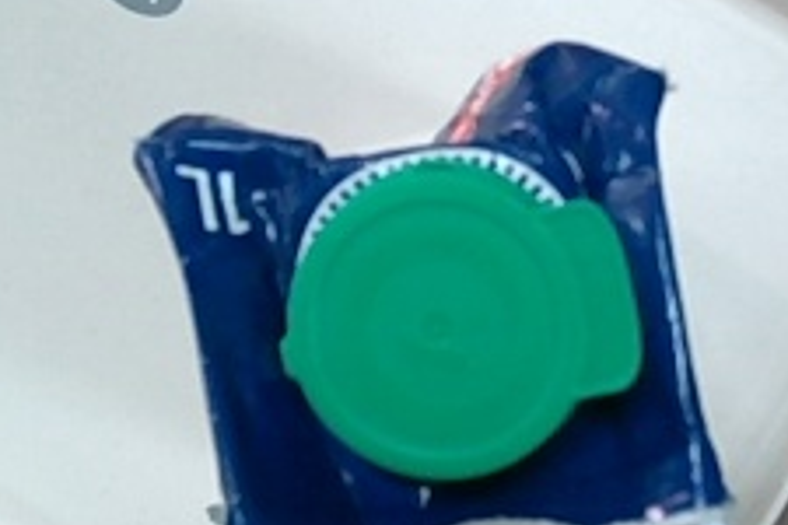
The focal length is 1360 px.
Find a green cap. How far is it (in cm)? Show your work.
Pixel: (460, 313)
Endpoints: (308, 403), (599, 209)
Apparent size = √((599 − 308)² + (403 − 209)²) = 350 px
Actual size ≈ 3.5 cm
Distance = focal length × actual size ÷ apparent size = 1360 × 3.5 ÷ 350 = 13.6 cm
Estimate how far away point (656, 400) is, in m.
0.14
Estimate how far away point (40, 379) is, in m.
0.33
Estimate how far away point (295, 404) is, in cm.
13.9
